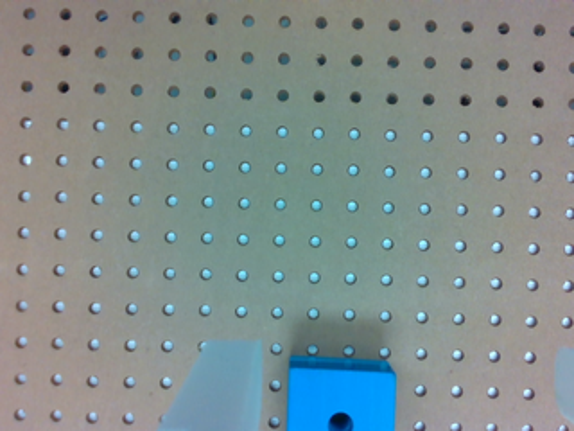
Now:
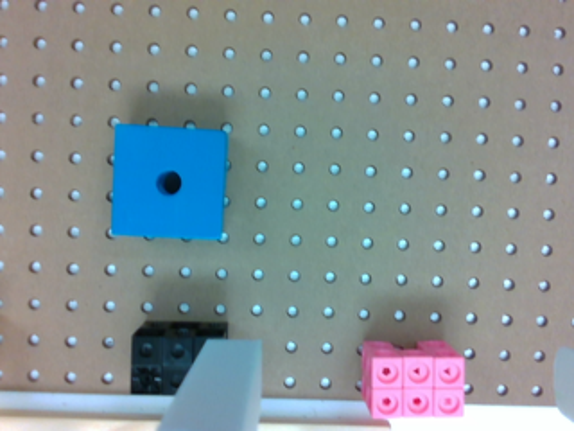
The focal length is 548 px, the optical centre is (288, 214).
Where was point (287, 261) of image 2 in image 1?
out of view
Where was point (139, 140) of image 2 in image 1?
[311, 384]
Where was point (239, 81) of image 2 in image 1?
[396, 308]
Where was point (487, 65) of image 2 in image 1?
out of view
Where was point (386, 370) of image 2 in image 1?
out of view
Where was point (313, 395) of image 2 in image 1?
out of view
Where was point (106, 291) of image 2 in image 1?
out of view
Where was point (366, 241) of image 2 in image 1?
out of view
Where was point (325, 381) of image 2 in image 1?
out of view
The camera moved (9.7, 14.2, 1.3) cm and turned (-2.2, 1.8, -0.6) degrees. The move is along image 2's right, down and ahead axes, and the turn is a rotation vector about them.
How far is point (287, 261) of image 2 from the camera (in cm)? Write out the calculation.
Same point in image 1: out of view, so can't triangulate
Depth by eye ≈ 38.4 cm
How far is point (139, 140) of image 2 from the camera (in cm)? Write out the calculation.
Same point in image 1: (311, 384)
Lens distortion: small
Corrected for the turn = (311, 384) rotated by (2.2, -1.8, 0.6) degrees = (292, 361)
Parallax in y = 361 − 140 = 221 px
Pixels from centre = 361 − 214 = 147 px
Depth = (focal length × move down − pixels from centre × move ahead) ÷ parallax = (548 × 14.2 − 147 × 1.3) ÷ 221 = (7781.6 − 191.1) ÷ 221 = 7590.5 ÷ 221 = 34.3 cm
